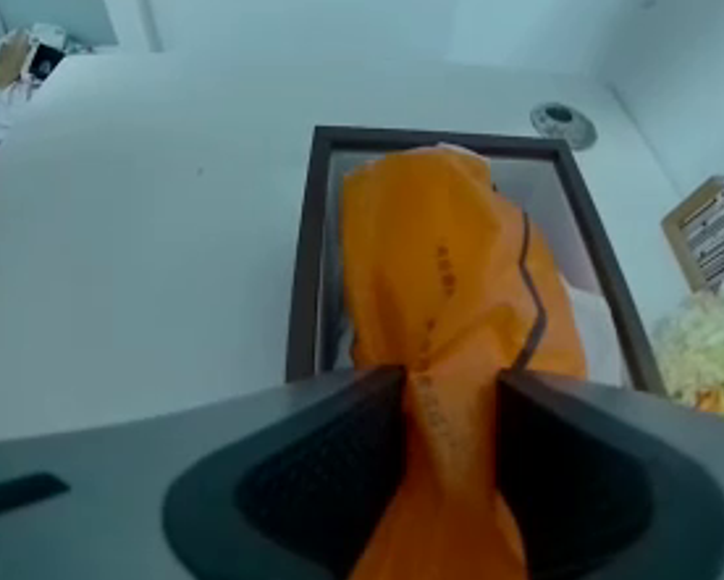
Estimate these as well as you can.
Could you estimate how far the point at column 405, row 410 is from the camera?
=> approximately 11.4 cm
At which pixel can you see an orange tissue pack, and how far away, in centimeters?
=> column 442, row 324, 11.1 cm
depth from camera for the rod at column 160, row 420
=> rod not found
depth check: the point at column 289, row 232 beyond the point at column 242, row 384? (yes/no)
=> yes
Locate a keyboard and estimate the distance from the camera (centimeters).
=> no keyboard visible
